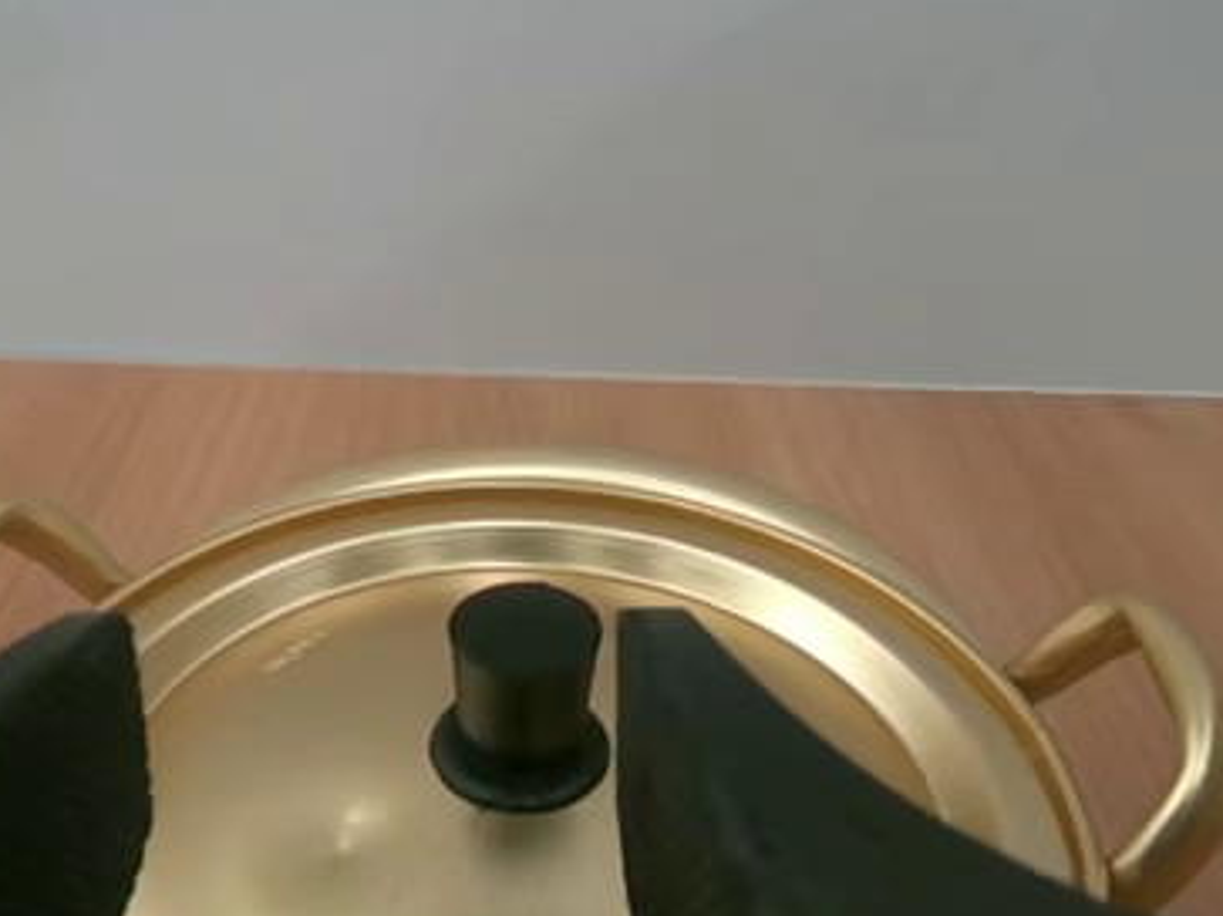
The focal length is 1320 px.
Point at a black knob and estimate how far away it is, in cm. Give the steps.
Location: (520, 742)
Edges: (520, 584), (520, 809)
Size in pixels = 809 - 584 = 225 px
Real size ~ 3.4 cm
Distance from the camera = focal length * real size / size in pixels = 1320 * 3.4 / 225 = 19.9 cm
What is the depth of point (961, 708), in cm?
21.9
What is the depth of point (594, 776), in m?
0.202
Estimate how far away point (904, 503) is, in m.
0.388
